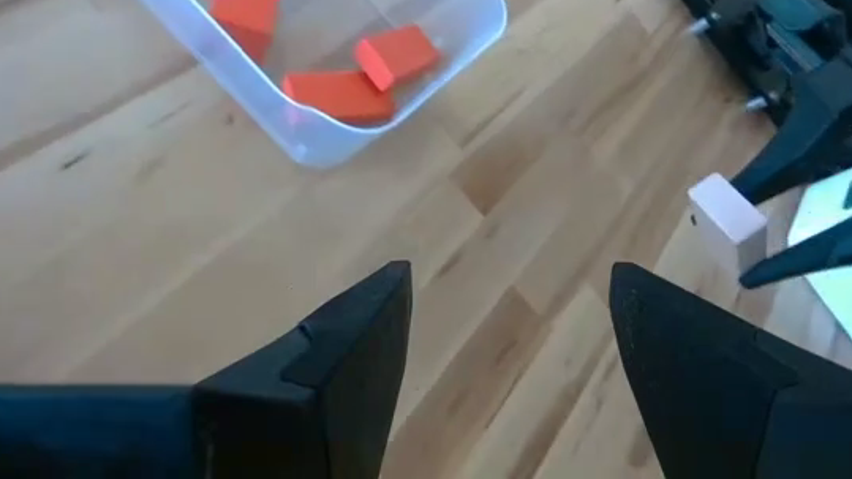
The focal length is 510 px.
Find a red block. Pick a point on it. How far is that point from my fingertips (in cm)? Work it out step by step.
Where the fingertips would meet: pixel (520, 289), depth ≈ 11.0 cm
Red block: pixel (397, 52), depth ≈ 31.2 cm
Ahead = object depth − fingertip depth = 31.2 − 11.0 = 20.2 cm
Right of the fingertips ≈ -5.6 cm
Down from the fingertips ≈ -10.8 cm
Straight-line distance = √(ahead² + right² + down²) = √(20.2² + (-5.6)² + (-10.8)²) = 23.6 cm
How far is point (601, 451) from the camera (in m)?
0.34
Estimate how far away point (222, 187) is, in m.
0.27
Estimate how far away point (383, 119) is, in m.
0.32
